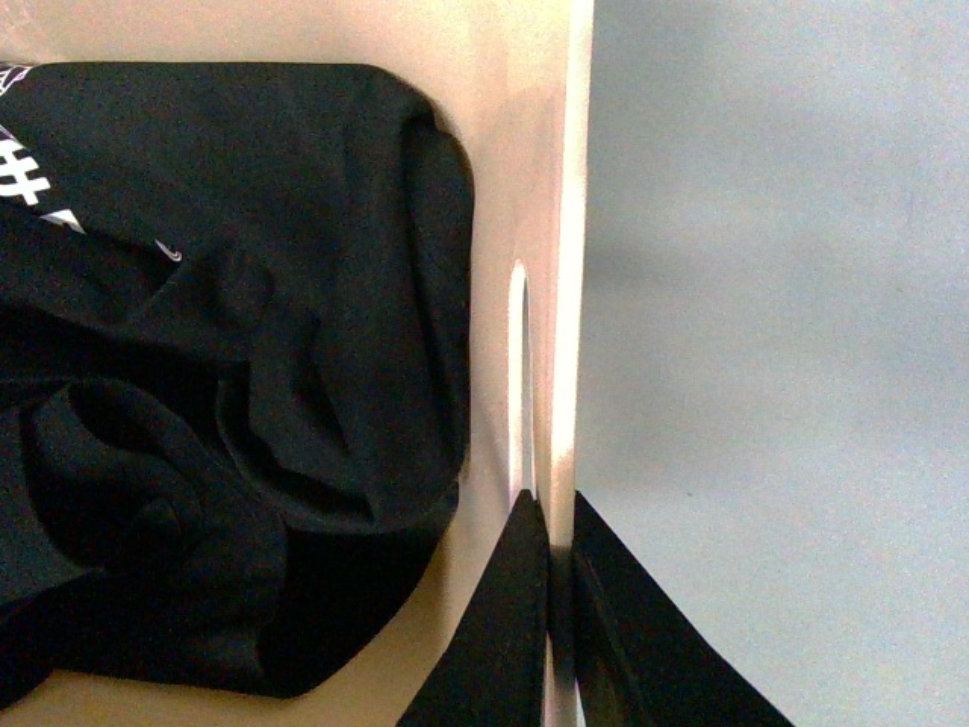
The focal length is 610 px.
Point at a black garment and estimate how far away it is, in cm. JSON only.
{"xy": [233, 362], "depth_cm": 23.3}
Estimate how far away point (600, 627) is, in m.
0.071
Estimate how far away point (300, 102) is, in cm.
19.6
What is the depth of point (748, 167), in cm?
31.8
